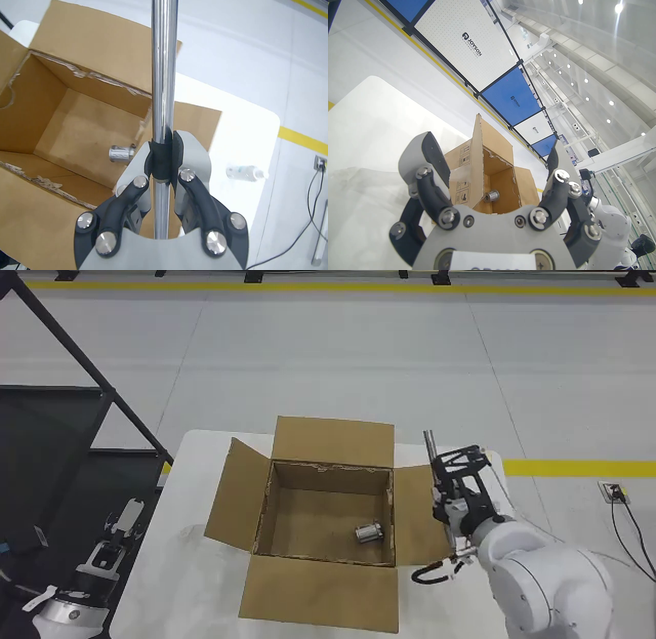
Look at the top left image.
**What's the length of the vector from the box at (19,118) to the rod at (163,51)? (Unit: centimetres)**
40.2 cm

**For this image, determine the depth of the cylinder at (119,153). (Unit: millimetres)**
365 mm

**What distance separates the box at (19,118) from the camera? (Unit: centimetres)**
32.6 cm

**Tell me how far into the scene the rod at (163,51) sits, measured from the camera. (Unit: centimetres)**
9.3 cm

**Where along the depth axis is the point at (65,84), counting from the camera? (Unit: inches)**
16.4 in

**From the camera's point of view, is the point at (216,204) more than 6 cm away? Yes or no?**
Yes

